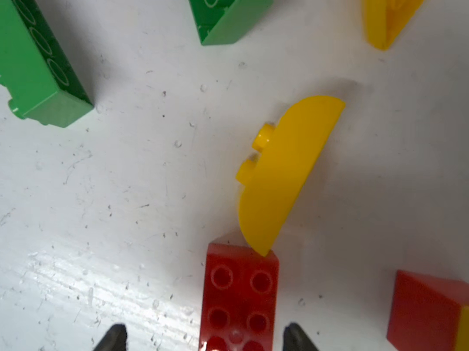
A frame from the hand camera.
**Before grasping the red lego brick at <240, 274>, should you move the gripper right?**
yes

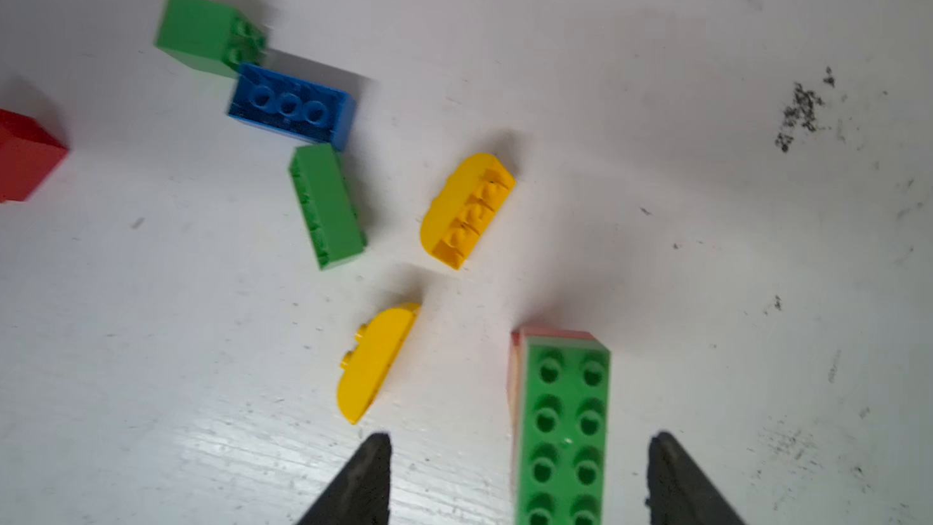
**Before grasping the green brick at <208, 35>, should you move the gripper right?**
no

